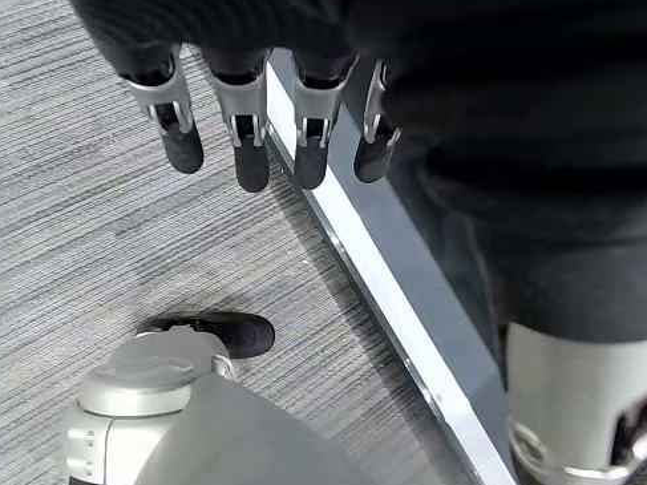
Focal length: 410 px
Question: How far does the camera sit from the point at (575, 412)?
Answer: Looks like 7.5 cm.

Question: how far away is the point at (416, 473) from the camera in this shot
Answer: Estimated at 62.3 cm.

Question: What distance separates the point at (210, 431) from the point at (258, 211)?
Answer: approx 45.0 cm

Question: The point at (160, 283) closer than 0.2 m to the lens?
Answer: no

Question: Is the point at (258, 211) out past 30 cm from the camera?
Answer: yes

